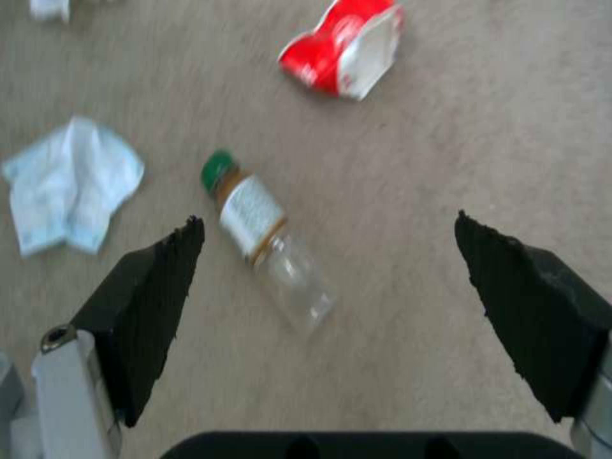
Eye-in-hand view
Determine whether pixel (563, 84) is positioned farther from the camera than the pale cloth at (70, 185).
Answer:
Yes.
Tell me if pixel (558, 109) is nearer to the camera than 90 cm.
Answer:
Yes.
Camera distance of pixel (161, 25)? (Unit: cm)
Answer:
39.5 cm.
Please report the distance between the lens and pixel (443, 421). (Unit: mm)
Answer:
323 mm.
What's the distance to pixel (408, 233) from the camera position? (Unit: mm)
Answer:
368 mm.
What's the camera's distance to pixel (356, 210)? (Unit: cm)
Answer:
36.7 cm.
